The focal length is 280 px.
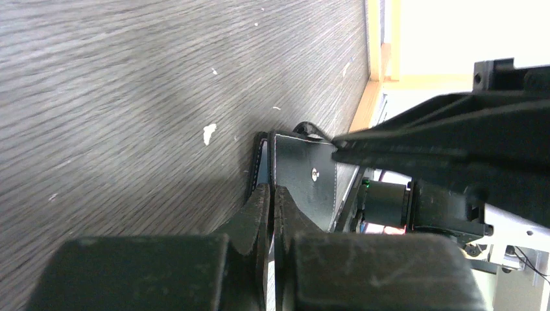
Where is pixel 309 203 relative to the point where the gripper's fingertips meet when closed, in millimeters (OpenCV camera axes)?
(25, 12, 35)

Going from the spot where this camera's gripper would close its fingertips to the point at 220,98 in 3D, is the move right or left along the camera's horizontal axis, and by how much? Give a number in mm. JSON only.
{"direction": "left", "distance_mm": 23}

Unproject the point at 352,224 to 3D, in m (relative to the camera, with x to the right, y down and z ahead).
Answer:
(0.103, 0.089, 0.372)

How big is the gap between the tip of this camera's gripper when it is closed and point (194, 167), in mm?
46

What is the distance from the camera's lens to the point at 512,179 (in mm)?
112

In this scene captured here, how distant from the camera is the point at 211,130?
0.13m

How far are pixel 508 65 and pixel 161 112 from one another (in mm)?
179

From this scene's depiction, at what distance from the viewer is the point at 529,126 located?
104 millimetres

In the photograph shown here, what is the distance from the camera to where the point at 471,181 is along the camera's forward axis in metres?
0.12

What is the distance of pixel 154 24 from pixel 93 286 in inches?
3.58

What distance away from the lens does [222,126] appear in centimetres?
13.2

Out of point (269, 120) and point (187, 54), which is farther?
point (269, 120)

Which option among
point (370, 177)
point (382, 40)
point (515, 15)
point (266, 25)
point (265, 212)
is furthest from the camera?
point (370, 177)

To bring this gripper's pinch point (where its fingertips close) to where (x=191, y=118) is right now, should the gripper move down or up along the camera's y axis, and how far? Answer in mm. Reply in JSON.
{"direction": "up", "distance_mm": 34}

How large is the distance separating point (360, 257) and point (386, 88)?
0.42 metres

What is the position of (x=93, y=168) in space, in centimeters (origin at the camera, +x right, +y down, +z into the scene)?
(-5.4, 0.3, 8.2)

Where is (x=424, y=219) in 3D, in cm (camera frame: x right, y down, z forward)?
(18.1, 7.6, 33.7)

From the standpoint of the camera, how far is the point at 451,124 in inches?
4.96

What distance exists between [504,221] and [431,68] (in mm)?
215

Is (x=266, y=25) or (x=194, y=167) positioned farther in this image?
(x=266, y=25)

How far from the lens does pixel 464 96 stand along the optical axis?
15.4cm

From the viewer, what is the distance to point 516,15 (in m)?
0.32

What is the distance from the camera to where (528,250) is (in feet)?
2.42

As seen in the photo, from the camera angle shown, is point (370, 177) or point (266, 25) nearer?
point (266, 25)

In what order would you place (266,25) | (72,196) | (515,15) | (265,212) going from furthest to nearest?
1. (515,15)
2. (266,25)
3. (265,212)
4. (72,196)

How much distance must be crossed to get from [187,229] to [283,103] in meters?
0.10
